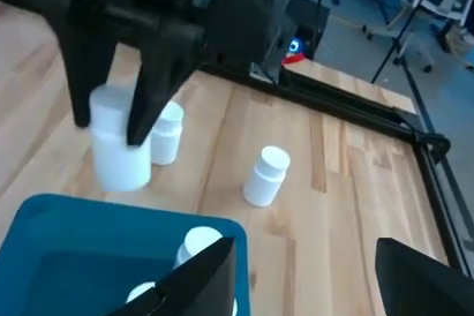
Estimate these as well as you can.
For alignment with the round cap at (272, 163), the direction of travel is left.
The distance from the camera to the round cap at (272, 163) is 17 in.
